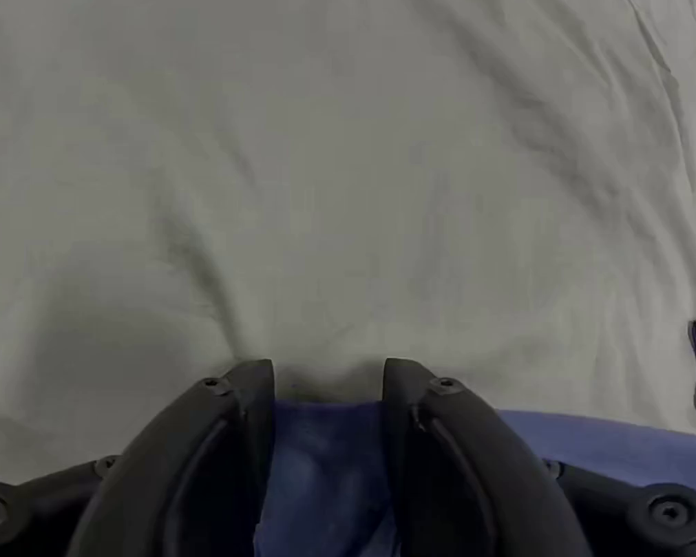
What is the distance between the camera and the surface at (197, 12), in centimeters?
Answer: Approx. 12.5 cm
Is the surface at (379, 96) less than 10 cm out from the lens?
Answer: No
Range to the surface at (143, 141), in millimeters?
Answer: Approx. 118 mm
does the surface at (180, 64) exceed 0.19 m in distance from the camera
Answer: No
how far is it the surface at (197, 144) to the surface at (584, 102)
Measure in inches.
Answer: Approx. 7.1 in
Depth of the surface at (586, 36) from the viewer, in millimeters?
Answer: Approx. 179 mm
